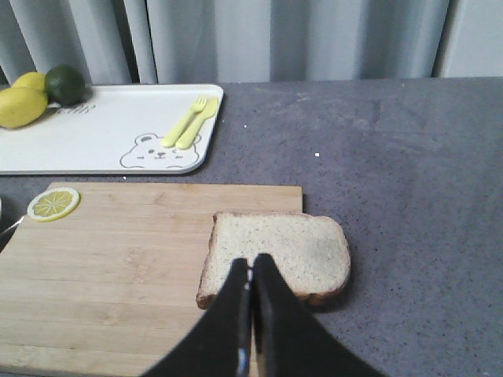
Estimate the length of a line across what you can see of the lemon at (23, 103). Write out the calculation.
True size: about 6.0 cm
Opposite edges: (23, 87), (23, 125)
Size in pixels = 125 - 87 = 38 px
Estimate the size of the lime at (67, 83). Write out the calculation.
True size: about 6.4 cm
Opposite edges: (48, 93), (81, 77)
Size in pixels = sqrt((81 - 48)^2 + (93 - 77)^2) = 37 px
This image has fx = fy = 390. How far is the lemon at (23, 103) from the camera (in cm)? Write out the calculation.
Depth = focal length * true size / size in pixels = 390 * 6.0 / 38 = 61.6 cm
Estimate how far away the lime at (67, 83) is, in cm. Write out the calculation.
Depth = focal length * true size / size in pixels = 390 * 6.4 / 37 = 67.5 cm
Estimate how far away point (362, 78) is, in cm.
74.3
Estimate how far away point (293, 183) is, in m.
0.50
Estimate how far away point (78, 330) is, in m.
0.34
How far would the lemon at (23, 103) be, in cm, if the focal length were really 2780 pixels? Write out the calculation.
Depth = focal length * true size / size in pixels = 2780 * 6.0 / 38 = 438.9 cm
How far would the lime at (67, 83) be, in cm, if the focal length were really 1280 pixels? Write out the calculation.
Depth = focal length * true size / size in pixels = 1280 * 6.4 / 37 = 221.4 cm
